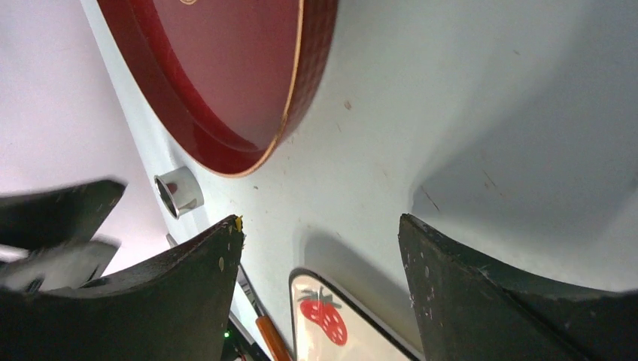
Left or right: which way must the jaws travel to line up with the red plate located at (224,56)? left
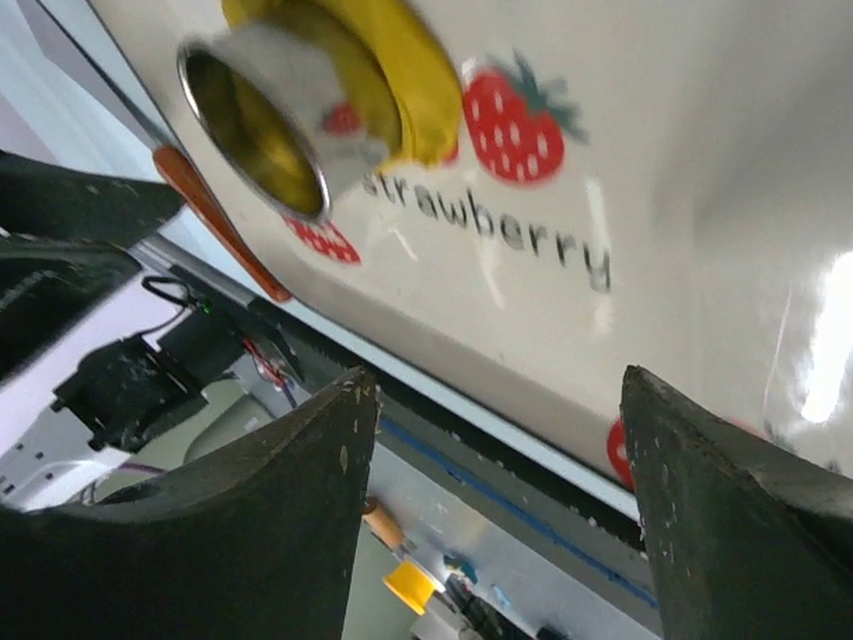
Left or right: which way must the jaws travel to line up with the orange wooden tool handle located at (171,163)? left
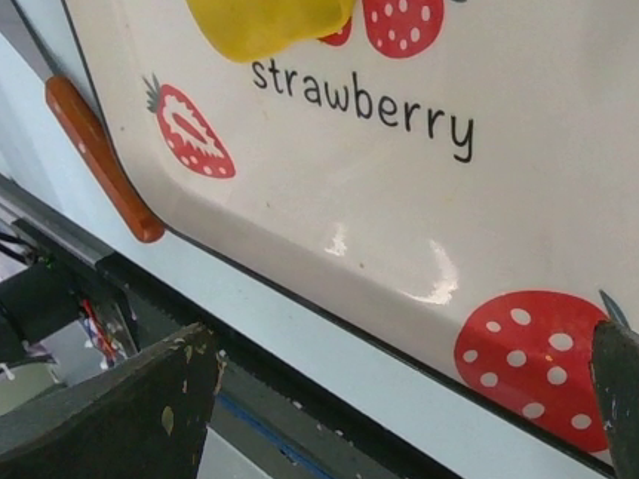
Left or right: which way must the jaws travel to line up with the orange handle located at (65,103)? left
